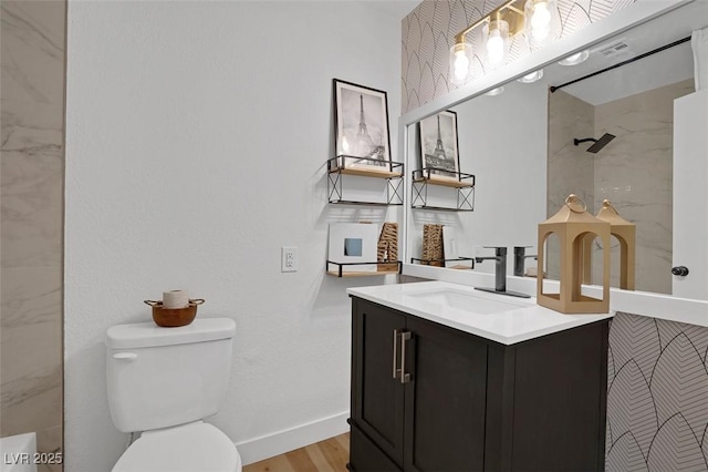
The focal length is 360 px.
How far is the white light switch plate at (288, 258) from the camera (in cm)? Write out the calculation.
Edge pixels: (289, 246), (288, 272)
Physical size: about 13.4 cm
Size in the image = sqrt((289 - 288)^2 + (272 - 246)^2) = 26 px
Distance = focal length * physical size / size in the image = 360 * 13.4 / 26 = 185.5 cm
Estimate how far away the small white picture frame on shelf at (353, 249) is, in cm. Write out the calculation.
Edge pixels: (327, 249), (377, 249)
Physical size: about 27.8 cm
Size in the image = 377 - 327 = 50 px
Distance = focal length * physical size / size in the image = 360 * 27.8 / 50 = 200.2 cm
